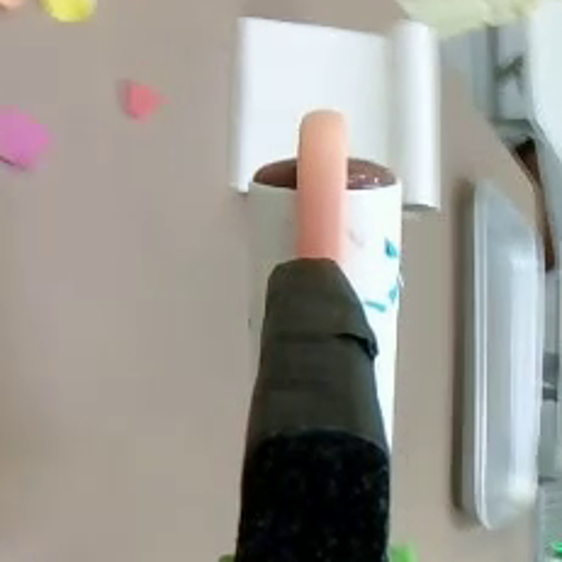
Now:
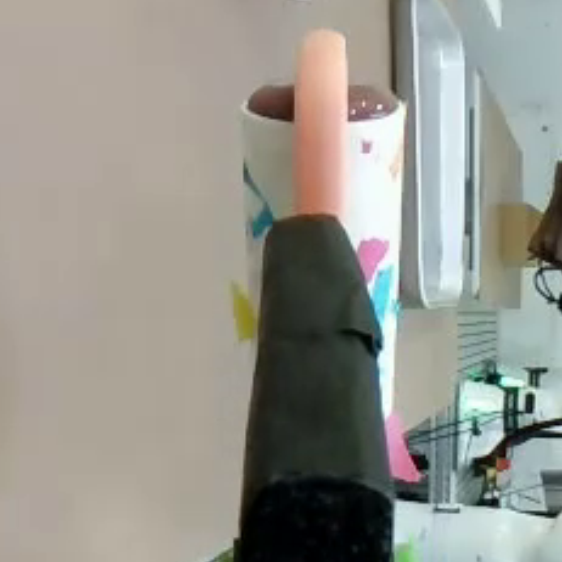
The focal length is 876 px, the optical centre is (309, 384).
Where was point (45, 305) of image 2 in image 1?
out of view
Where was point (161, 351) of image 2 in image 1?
out of view
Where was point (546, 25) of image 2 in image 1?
out of view
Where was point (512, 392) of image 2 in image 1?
out of view
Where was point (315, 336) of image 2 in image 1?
on the gripper
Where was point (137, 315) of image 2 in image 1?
out of view
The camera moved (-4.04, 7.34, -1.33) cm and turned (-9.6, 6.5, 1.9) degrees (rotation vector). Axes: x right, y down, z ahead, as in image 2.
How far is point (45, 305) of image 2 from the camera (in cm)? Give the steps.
Same point in image 1: out of view, so can't triangulate
Estimated depth ≈ 33.5 cm
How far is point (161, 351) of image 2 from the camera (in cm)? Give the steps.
Same point in image 1: out of view, so can't triangulate
Estimated depth ≈ 43.1 cm
